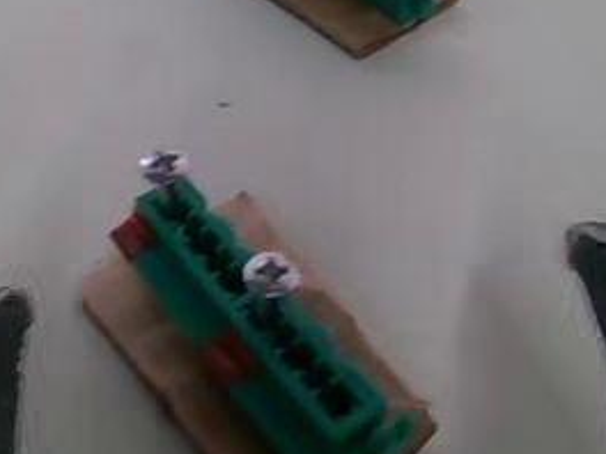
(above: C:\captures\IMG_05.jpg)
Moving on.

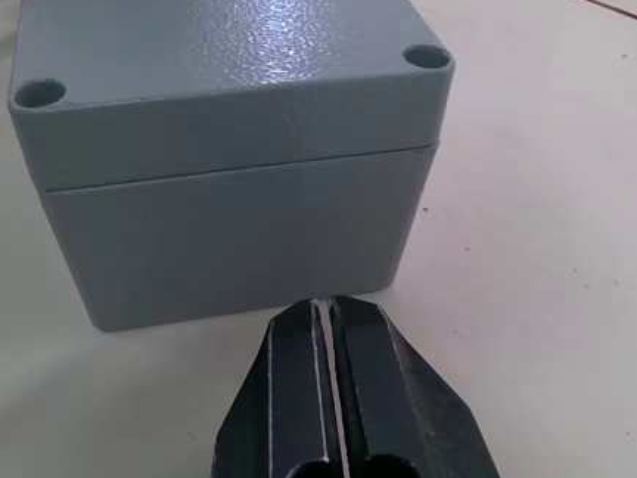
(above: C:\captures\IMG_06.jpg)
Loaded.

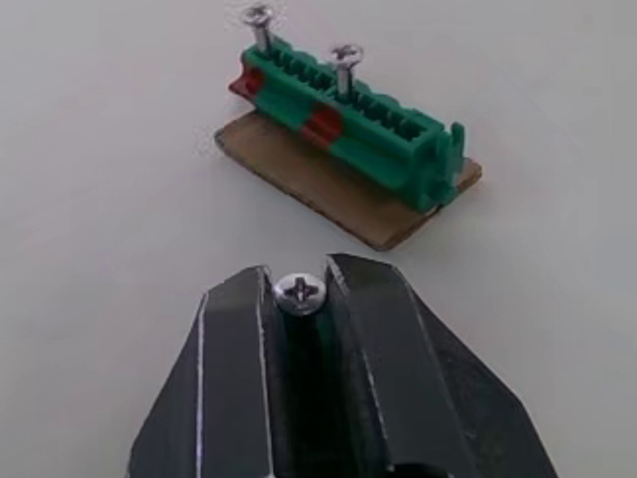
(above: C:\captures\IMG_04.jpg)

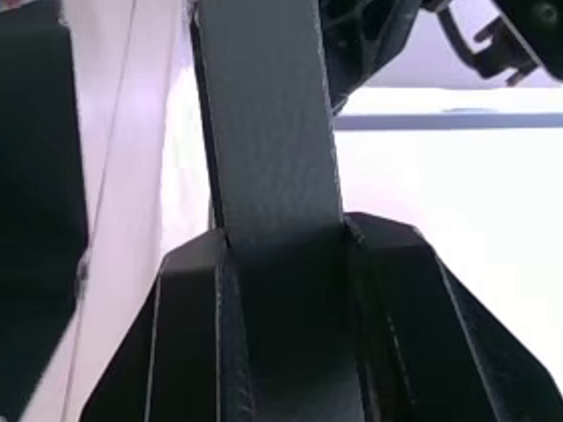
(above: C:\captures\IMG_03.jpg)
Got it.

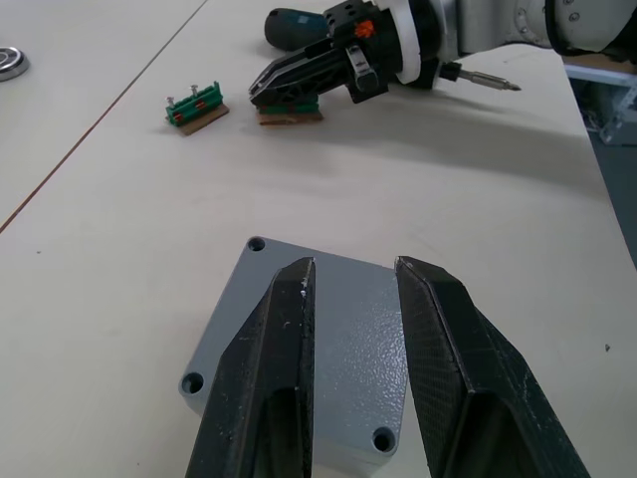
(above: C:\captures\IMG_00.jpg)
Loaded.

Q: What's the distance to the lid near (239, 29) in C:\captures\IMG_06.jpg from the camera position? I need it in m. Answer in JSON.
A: {"result_m": 0.094}
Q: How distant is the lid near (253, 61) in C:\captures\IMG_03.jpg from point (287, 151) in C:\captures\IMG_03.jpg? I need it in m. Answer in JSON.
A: {"result_m": 0.012}
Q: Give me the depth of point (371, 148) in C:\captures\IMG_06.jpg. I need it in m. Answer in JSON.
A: {"result_m": 0.096}
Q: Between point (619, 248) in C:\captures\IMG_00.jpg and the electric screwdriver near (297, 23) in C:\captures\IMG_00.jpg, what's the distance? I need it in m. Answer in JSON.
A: {"result_m": 0.300}
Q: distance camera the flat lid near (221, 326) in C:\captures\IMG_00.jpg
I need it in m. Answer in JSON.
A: {"result_m": 0.149}
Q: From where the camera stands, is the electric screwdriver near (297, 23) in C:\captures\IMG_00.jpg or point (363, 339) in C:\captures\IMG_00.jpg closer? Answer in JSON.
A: {"result": "point (363, 339) in C:\\captures\\IMG_00.jpg"}
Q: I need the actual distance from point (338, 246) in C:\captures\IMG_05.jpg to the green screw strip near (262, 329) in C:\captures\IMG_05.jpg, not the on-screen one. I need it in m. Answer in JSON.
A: {"result_m": 0.028}
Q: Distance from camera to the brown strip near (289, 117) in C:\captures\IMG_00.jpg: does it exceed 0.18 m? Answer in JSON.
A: {"result": true}
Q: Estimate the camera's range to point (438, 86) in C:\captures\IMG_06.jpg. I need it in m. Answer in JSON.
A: {"result_m": 0.092}
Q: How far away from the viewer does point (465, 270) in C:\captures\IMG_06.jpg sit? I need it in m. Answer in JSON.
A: {"result_m": 0.131}
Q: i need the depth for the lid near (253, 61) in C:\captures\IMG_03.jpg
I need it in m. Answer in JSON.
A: {"result_m": 0.096}
